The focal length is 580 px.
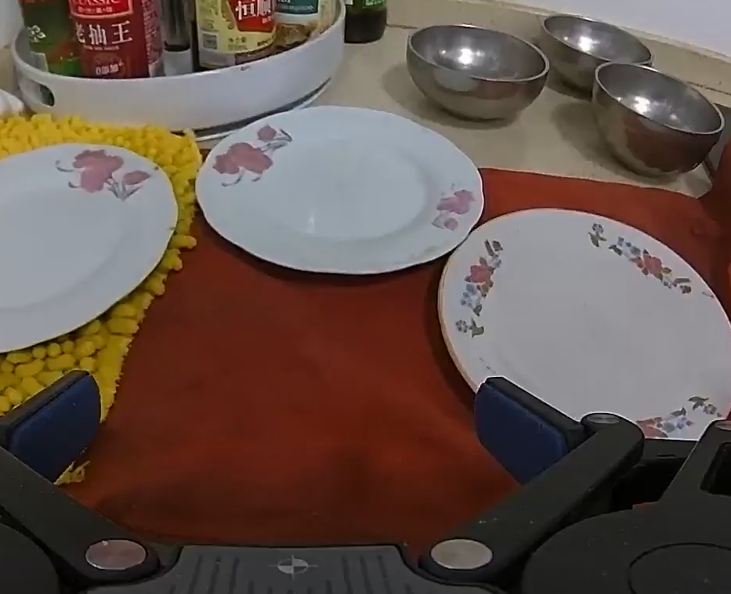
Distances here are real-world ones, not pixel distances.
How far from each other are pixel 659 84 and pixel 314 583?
493mm

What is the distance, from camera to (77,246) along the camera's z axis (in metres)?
0.29

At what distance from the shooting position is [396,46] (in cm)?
55.0

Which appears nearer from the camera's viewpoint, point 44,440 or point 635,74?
point 44,440

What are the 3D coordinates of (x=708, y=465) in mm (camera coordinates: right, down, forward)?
(56, 28, 80)

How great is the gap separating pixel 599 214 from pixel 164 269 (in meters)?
0.27

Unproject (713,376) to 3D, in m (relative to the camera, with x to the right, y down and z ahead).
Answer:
(0.183, 0.045, 0.267)

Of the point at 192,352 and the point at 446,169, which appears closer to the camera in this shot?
the point at 192,352

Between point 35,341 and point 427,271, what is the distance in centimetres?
20.1

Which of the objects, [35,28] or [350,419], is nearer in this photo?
[350,419]

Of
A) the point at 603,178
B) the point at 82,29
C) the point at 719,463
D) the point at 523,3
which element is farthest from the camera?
the point at 523,3

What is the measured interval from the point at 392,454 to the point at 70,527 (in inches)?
7.42

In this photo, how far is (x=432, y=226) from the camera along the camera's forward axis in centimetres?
32.9

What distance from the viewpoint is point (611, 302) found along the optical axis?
0.31 metres

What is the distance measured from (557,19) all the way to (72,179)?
46.8cm

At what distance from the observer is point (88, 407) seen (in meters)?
0.13

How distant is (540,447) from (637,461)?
0.03m

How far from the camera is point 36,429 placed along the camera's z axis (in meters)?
0.10

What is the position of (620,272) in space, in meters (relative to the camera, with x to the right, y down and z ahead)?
(0.151, -0.012, 0.324)

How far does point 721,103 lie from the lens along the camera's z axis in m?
0.55

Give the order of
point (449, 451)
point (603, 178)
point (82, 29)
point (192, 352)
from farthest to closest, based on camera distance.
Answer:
point (603, 178) > point (82, 29) > point (192, 352) > point (449, 451)

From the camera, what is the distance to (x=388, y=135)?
398 millimetres

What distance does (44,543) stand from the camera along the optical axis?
0.06 metres
